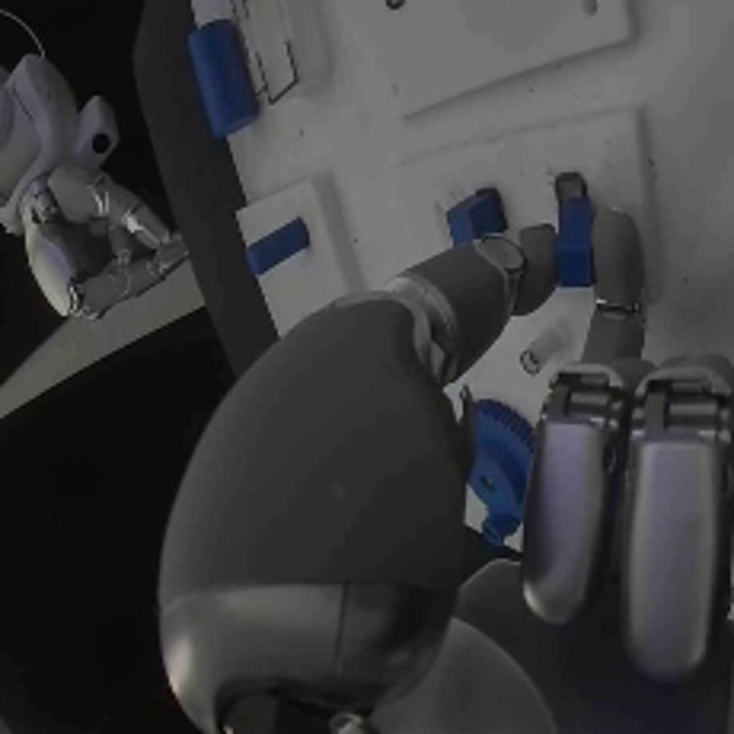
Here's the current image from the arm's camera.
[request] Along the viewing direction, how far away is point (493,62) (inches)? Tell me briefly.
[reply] Somewhere near 4.8 in.
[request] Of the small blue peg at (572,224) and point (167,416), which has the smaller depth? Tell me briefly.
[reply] the small blue peg at (572,224)
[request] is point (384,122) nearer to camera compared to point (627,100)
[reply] nope
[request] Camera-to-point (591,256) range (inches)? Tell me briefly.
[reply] Its depth is about 4.3 in.
